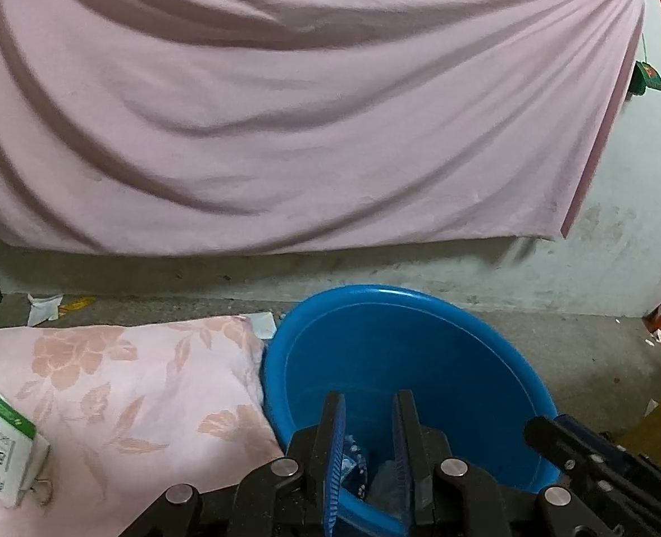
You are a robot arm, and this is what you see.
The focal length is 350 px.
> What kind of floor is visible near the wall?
It's a bare grey floor that looks like concrete.
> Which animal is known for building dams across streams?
The beaver.
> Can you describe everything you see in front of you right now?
My black gripper is pointing at a round blue tub that has some dark patterned material and something greyish in it. To the left is pale pink fabric with a floral pattern, with a white and green packet at its edge. Behind them, a large plain pink cloth hangs in front of a pale, scuffed wall.
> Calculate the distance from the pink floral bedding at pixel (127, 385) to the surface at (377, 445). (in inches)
Around 15.6 inches, point to point.
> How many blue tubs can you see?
I can see one blue tub.
